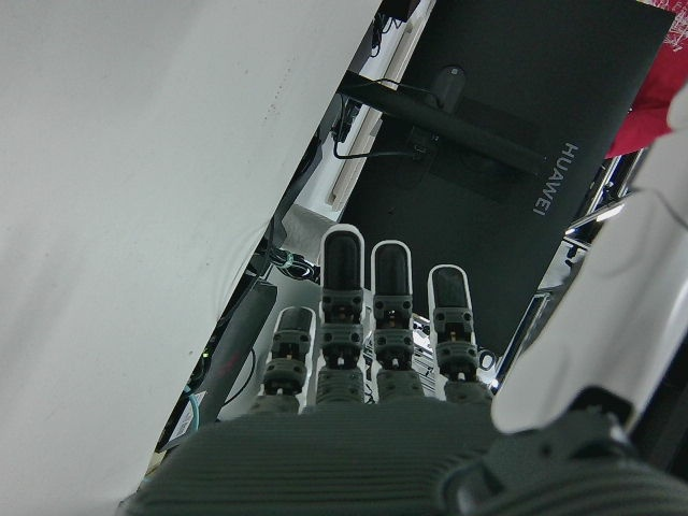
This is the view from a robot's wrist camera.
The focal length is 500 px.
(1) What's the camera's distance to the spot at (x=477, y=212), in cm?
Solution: I'd estimate 72.6 cm.
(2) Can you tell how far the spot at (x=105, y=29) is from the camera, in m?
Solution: About 0.242 m.
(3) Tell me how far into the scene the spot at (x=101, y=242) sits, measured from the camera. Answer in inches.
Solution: Its depth is about 12.3 in.
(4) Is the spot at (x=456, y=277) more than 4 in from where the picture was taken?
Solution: yes
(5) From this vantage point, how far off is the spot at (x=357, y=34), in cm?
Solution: The depth is 54.8 cm.
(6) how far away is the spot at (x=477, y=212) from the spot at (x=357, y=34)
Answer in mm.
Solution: I'd say 309 mm.
